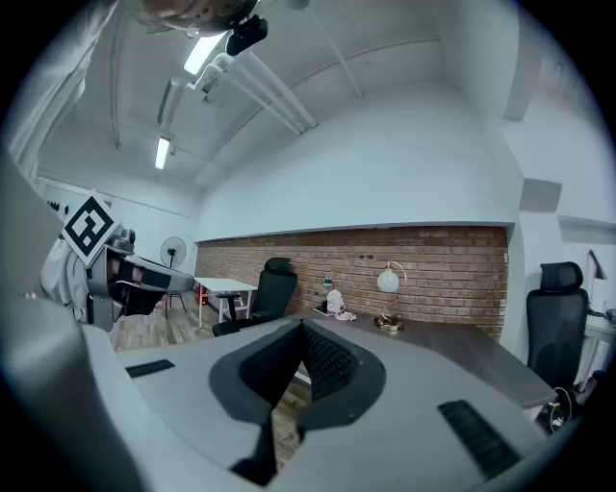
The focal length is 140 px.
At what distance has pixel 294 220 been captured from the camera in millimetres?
1402

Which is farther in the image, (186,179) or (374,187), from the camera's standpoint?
(186,179)

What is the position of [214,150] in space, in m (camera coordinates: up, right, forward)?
(2.001, -1.902, 2.384)

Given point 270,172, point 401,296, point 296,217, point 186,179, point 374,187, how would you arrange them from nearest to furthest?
point 401,296 < point 374,187 < point 296,217 < point 270,172 < point 186,179

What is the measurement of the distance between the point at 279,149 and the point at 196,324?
2805 mm

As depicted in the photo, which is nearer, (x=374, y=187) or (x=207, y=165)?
(x=374, y=187)

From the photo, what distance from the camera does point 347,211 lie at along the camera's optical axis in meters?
1.09

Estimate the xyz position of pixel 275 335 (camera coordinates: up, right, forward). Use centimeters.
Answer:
(-5.6, -1.9, 8.2)

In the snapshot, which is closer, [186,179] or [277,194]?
[277,194]

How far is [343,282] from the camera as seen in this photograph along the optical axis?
3.787ft

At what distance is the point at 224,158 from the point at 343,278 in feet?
10.90

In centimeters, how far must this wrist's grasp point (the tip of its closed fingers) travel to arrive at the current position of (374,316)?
105.8

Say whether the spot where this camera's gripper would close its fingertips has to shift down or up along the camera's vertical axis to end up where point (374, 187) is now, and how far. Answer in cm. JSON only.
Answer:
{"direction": "up", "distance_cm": 50.1}

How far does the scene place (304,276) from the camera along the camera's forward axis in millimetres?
1380

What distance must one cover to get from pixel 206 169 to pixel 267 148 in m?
2.04

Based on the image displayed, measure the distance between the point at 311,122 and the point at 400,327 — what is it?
217.8 cm

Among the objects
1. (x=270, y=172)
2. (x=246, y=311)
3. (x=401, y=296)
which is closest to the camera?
(x=401, y=296)

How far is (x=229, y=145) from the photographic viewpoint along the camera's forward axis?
7.443 ft

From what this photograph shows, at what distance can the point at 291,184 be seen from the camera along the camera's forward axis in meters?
1.53

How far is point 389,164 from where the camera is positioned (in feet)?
3.12

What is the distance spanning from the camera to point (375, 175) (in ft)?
3.29

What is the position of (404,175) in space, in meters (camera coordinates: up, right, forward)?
(0.520, 0.716, 0.874)

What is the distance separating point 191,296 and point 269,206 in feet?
10.19

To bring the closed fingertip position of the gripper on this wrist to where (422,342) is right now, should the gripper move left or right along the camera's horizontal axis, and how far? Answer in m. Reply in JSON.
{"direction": "right", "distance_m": 0.553}

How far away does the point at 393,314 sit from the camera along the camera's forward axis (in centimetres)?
88.9

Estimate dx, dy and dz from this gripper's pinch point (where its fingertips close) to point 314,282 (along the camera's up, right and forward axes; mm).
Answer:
(-272, 82, 1201)

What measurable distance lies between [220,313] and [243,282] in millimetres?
697
